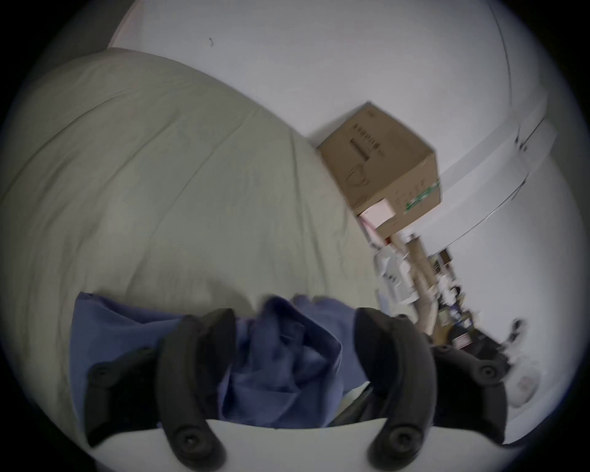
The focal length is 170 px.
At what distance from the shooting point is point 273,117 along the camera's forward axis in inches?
29.43

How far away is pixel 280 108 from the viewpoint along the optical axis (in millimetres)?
826

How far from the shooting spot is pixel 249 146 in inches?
15.12

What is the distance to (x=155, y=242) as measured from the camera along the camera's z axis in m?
0.137

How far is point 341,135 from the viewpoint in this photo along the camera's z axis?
38.08 inches

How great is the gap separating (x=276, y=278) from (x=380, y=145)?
34.28 inches

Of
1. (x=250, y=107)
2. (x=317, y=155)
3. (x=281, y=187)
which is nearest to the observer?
(x=281, y=187)

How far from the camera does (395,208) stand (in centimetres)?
83.2

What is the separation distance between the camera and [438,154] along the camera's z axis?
124.0 centimetres

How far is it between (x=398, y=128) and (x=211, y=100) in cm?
85.3

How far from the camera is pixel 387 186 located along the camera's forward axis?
0.689m

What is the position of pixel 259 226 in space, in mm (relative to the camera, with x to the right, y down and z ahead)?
(-55, -16, 265)

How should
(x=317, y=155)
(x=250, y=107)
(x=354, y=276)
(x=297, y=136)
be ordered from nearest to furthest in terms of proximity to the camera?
(x=354, y=276), (x=250, y=107), (x=297, y=136), (x=317, y=155)

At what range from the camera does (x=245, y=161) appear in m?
0.332

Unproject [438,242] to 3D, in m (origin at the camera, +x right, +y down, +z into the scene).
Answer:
(2.277, 0.087, 2.166)

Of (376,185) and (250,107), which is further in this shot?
(376,185)

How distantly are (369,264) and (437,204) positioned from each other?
2.620 ft

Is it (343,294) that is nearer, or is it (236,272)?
(236,272)

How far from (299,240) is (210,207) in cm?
17.0

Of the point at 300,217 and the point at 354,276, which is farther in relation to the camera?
the point at 354,276

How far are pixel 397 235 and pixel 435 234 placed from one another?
143.1 centimetres

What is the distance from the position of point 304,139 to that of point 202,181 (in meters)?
0.927

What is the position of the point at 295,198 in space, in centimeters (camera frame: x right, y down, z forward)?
(0.1, -9.2, 40.8)
